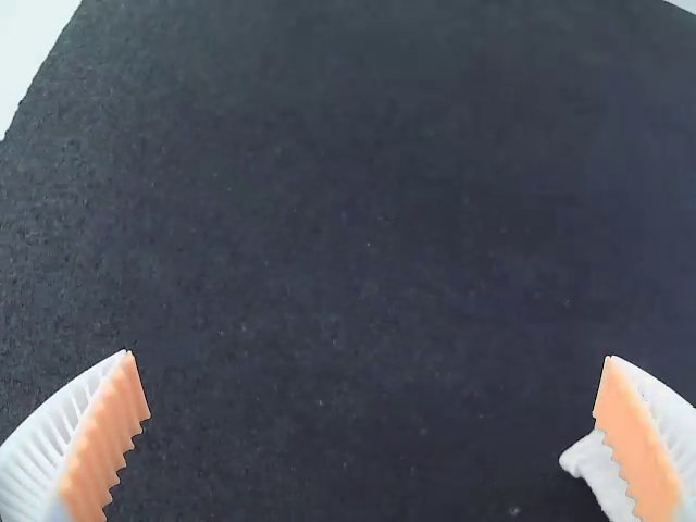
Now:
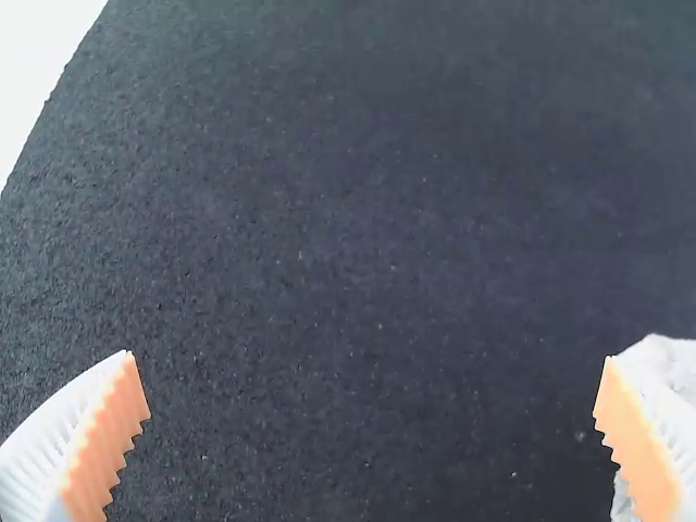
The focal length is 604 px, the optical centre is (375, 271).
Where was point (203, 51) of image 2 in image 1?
[154, 93]
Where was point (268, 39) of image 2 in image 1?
[219, 81]
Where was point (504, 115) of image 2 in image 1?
[455, 171]
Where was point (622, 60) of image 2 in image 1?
[584, 104]
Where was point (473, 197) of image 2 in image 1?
[418, 264]
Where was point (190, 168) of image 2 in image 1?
[136, 227]
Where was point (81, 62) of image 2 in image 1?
[34, 100]
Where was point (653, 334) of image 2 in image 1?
hidden
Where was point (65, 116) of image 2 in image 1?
[16, 161]
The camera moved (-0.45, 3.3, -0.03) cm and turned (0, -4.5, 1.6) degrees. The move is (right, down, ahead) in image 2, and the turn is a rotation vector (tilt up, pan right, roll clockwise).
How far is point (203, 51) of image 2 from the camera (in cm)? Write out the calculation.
In image 1: (154, 93)
Lens distortion: too large to triangulate
Estimated depth ≈ 34.2 cm
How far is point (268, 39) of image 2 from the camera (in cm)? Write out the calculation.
In image 1: (219, 81)
Lens distortion: too large to triangulate
Estimated depth ≈ 35.6 cm
